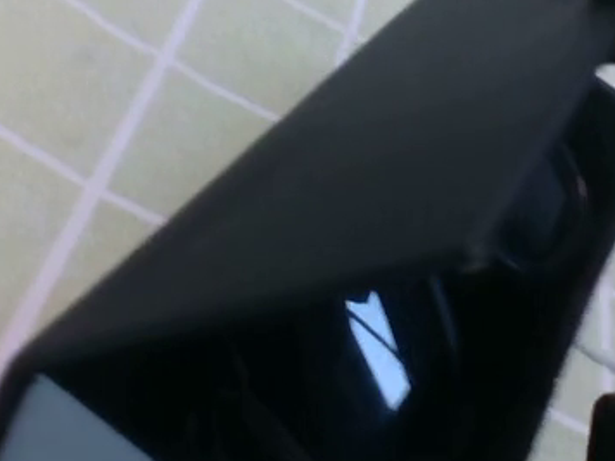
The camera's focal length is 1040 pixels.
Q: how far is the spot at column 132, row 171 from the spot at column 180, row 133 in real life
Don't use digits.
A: nineteen millimetres
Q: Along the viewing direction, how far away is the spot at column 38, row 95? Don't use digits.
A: two hundred eleven millimetres
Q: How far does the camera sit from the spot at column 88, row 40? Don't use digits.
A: two hundred twenty-nine millimetres
